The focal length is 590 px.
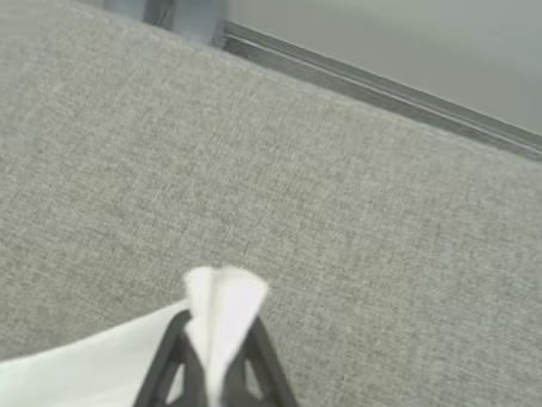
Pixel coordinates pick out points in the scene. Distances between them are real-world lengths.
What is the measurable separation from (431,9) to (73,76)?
0.34 m

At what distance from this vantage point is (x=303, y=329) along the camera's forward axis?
14.7 cm

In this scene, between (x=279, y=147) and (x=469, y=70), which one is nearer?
(x=279, y=147)

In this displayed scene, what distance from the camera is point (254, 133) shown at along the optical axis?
0.590 ft

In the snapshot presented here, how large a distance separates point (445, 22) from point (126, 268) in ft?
1.23

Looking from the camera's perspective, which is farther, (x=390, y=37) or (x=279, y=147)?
(x=390, y=37)

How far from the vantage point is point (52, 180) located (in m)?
0.16

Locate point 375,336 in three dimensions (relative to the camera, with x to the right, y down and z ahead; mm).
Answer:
(26, 33, 149)

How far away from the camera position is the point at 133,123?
0.568 ft

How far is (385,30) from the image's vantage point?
1.584 ft

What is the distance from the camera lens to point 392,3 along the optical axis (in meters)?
0.46

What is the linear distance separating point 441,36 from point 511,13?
50mm

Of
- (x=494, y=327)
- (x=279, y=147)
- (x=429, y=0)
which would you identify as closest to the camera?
(x=494, y=327)

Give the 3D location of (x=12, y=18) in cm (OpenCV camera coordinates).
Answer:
(-8.2, -5.9, 18.7)

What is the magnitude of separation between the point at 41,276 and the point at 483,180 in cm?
12.9

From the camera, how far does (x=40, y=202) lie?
0.497ft

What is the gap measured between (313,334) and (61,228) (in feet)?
0.23

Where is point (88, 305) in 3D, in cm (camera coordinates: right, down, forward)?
(-4.4, 2.5, 13.9)

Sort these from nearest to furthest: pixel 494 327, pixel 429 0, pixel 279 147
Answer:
pixel 494 327, pixel 279 147, pixel 429 0

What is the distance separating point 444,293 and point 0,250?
11.5 centimetres

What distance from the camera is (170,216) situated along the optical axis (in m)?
0.16

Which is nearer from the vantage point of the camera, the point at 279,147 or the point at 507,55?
the point at 279,147

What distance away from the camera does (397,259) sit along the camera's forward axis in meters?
0.16
